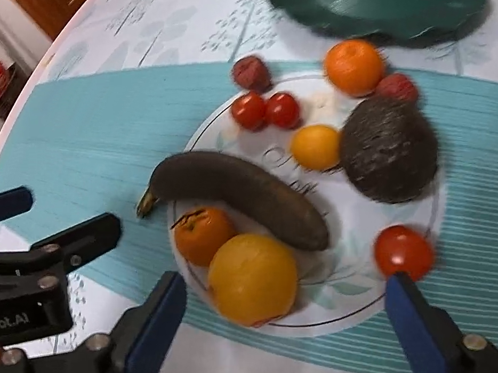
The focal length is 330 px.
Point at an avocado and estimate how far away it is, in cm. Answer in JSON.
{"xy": [389, 145], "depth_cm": 16.2}
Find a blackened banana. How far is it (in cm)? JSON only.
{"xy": [229, 179], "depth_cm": 20.4}
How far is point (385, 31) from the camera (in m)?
0.237
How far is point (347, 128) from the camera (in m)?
0.181
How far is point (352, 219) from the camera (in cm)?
20.6
